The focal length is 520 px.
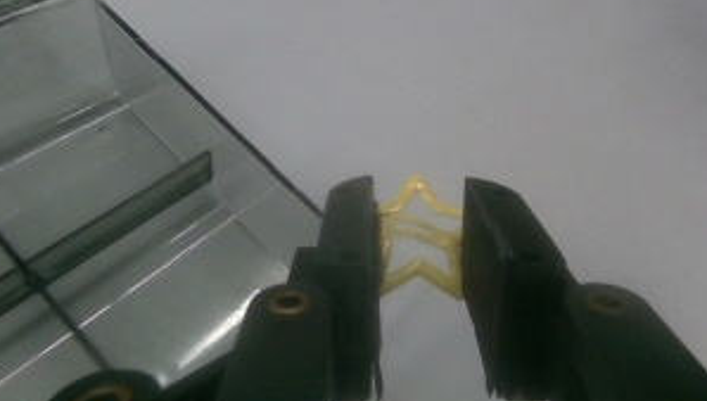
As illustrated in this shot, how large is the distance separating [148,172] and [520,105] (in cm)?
16.9

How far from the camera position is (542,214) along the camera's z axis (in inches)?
8.46

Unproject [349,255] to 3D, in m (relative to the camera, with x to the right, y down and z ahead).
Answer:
(0.000, 0.007, 0.070)

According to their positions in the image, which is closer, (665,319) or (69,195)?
(69,195)

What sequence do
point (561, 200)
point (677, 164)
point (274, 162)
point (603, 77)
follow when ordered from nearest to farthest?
1. point (274, 162)
2. point (561, 200)
3. point (677, 164)
4. point (603, 77)

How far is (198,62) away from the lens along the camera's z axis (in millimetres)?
216

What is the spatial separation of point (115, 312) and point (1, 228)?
4.6 cm

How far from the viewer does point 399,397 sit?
165 mm

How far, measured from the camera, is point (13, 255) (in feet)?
0.522

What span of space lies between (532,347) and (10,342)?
0.146m

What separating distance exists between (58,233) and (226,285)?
5.6 centimetres

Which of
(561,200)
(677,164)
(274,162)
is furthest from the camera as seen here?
(677,164)

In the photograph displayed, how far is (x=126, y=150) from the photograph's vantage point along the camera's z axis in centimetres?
18.8

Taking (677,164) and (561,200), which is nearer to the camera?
(561,200)

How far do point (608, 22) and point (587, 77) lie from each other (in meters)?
0.058

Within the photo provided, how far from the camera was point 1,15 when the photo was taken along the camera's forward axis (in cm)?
15.3

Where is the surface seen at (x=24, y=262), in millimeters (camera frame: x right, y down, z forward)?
(-86, 16, 137)

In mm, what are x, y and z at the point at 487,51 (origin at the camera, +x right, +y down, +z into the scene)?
(69, -77, 260)

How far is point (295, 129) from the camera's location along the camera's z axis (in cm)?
21.0

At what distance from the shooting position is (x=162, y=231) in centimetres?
17.5

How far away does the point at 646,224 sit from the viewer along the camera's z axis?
225 mm

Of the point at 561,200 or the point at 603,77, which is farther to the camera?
the point at 603,77

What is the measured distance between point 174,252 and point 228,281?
0.020 meters
